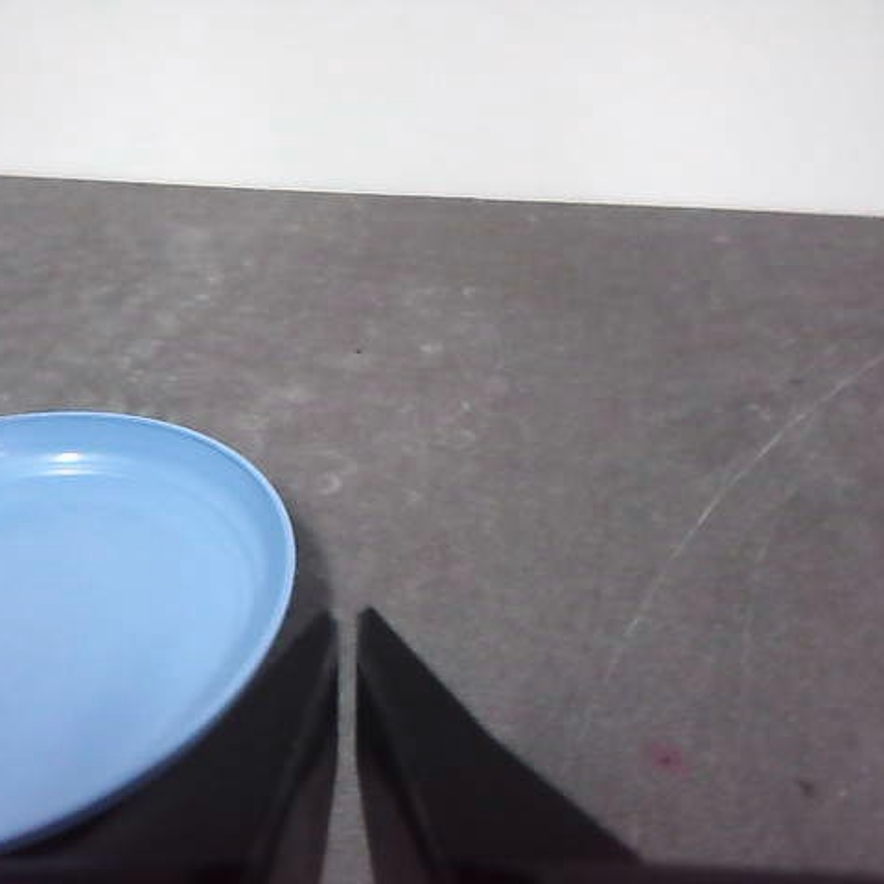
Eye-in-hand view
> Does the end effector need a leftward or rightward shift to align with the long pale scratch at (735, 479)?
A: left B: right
B
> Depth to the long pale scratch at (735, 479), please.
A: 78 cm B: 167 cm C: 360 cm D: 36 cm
D
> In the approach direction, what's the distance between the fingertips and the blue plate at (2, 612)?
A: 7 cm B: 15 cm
B
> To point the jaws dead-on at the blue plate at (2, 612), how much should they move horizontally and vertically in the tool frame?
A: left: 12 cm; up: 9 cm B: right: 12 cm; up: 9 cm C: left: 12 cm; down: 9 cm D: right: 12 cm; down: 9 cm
C
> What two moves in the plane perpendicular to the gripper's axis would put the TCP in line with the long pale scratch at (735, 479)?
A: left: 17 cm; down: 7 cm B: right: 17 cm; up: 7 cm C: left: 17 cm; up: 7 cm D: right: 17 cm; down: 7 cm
D
